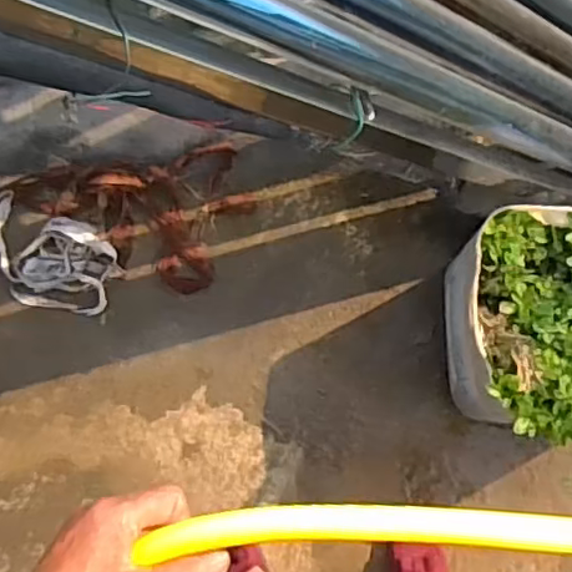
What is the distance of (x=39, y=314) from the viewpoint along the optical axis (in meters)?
1.329

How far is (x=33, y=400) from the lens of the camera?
1264 millimetres

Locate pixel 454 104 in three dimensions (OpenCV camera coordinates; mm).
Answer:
(204, -221, 865)

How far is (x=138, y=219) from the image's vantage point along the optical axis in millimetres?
1314

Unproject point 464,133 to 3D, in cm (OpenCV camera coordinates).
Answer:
(22.2, -19.0, 89.3)

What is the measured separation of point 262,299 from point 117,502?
874mm

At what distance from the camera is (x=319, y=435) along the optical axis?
123.3cm

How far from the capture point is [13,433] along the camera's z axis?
1248 mm

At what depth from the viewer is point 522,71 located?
95.9 cm

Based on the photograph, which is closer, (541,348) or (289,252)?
(541,348)

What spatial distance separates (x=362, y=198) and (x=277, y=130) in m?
0.473

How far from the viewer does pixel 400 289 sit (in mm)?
1284

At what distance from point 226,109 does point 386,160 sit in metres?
0.284

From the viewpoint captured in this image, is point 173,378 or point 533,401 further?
point 173,378

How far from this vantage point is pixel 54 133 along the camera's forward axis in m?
1.290

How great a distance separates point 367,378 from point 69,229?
1.917 feet

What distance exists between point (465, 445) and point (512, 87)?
593 millimetres

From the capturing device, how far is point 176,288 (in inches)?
50.51

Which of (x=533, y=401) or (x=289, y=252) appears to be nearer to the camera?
(x=533, y=401)

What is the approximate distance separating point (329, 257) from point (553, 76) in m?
0.475

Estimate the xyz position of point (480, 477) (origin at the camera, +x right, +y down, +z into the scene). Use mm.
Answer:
(314, 306, 1218)
